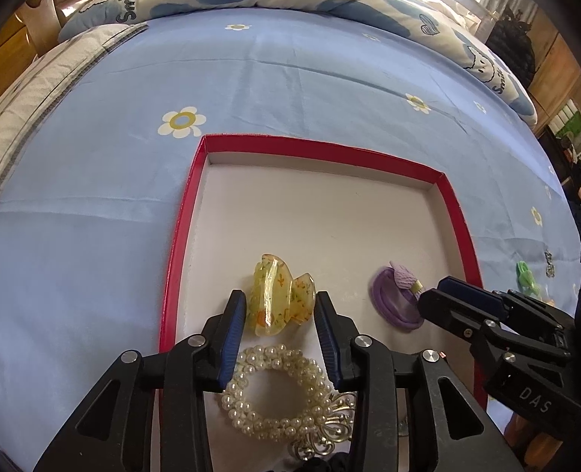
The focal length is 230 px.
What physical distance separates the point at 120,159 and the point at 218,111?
3.97 inches

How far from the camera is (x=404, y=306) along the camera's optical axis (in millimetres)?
136

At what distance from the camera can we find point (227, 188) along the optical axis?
15.8 cm

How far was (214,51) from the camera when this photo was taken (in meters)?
0.244

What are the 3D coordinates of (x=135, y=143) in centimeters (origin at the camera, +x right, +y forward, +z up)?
(-13.7, 16.2, 8.4)

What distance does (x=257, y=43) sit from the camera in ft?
0.886

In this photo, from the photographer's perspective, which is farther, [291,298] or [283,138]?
[283,138]

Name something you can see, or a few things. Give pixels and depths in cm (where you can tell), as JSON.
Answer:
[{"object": "green hair tie", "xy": [527, 277]}, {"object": "pearl bracelet", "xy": [271, 390]}, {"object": "red-rimmed tray", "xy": [320, 145], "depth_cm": 16.4}, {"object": "black scrunchie", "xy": [313, 469]}]

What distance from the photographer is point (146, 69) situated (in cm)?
21.4

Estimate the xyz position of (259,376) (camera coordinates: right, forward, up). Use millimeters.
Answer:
(-17, 111, -78)

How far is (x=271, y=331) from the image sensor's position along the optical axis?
0.336 feet

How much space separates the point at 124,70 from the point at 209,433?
0.436 metres

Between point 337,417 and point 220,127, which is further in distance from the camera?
point 220,127

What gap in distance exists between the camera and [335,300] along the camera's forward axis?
5.47 inches

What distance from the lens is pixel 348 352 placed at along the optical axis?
7.6 centimetres

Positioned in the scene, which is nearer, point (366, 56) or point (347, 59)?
point (347, 59)

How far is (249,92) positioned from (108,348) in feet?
0.844
